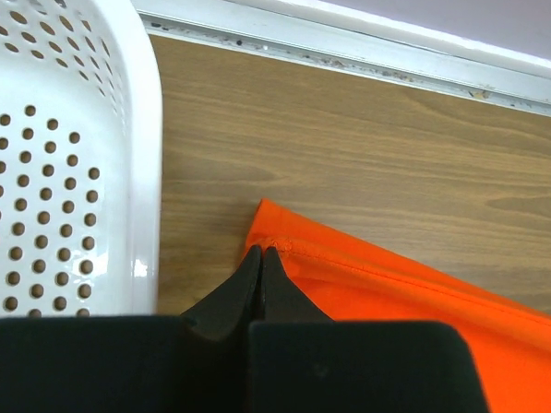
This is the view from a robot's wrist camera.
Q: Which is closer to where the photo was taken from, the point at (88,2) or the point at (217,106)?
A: I'd say the point at (88,2).
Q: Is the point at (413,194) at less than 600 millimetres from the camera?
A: yes
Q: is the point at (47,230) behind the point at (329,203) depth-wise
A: no
